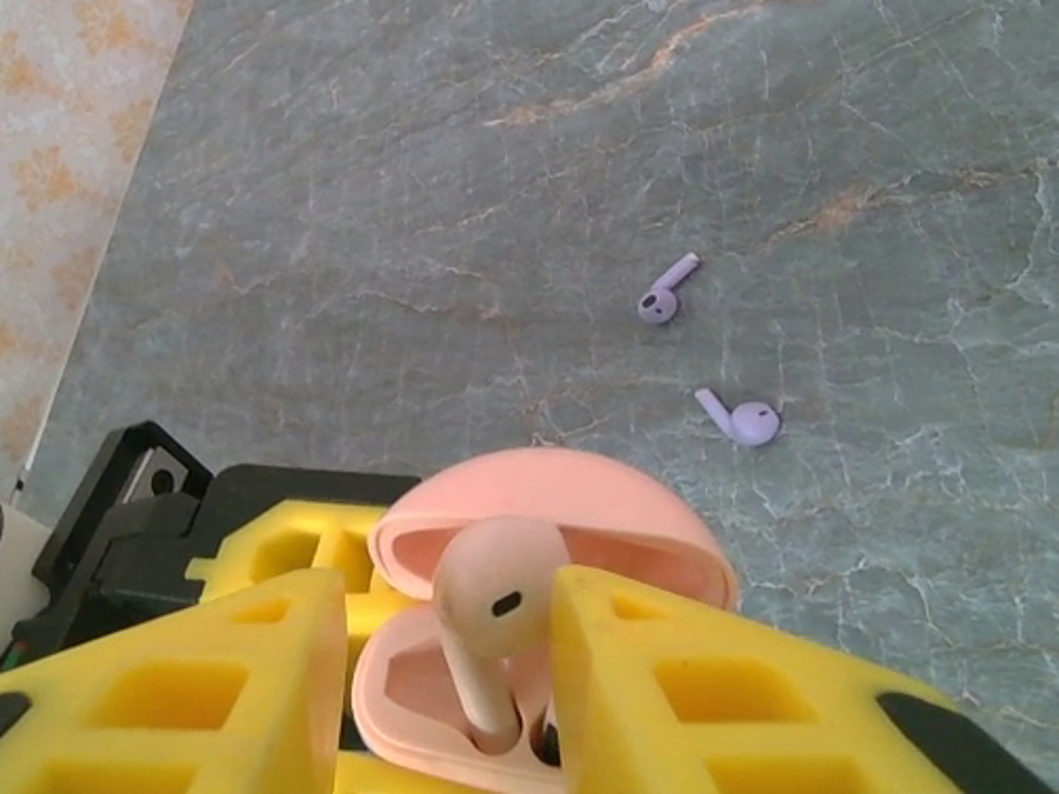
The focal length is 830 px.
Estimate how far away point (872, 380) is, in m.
0.281
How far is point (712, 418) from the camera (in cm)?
30.9
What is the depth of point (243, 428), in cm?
48.9
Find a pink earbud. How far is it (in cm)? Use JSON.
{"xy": [495, 569], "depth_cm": 9.1}
